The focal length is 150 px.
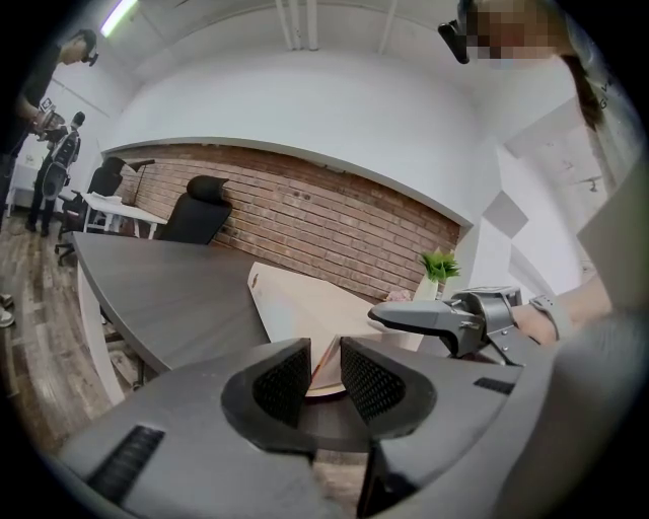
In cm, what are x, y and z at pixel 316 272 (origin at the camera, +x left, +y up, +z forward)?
(5.3, -7.7, 90.8)

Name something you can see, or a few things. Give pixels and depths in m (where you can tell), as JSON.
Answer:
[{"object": "board", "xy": [303, 310]}, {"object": "black office chair", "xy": [202, 202], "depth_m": 0.797}]

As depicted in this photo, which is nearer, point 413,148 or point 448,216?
point 413,148

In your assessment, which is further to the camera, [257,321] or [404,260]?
[404,260]

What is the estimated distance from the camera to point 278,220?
2.978 feet

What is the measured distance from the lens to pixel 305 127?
2.524ft

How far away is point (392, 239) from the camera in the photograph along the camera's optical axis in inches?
36.07

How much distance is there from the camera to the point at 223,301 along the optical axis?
0.814 ft

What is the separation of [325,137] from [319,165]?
0.183 metres

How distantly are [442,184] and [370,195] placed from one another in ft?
1.583

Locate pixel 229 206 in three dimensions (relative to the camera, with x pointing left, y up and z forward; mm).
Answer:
(565, 313, 790)

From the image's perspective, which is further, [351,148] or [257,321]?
[351,148]

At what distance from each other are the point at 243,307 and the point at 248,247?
74.1cm

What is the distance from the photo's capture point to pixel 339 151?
2.537ft

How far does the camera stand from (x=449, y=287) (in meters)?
0.884

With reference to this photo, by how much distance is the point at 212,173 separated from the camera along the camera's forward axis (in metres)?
0.904

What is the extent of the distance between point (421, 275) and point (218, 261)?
1111 mm

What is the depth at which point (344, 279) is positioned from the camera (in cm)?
91.0
